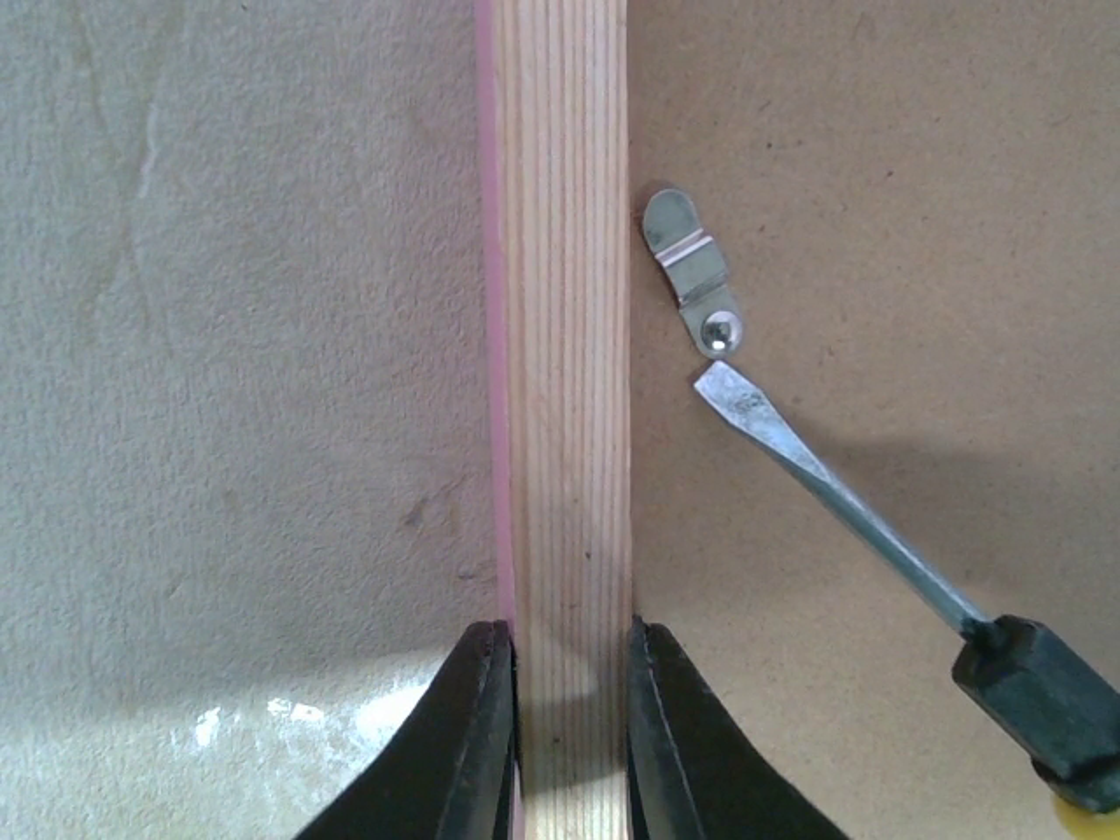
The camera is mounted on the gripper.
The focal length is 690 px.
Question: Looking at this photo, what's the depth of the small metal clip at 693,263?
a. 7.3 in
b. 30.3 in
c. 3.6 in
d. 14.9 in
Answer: c

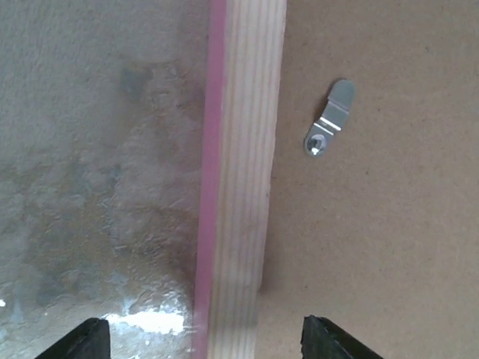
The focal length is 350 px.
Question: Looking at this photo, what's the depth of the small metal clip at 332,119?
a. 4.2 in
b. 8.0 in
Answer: a

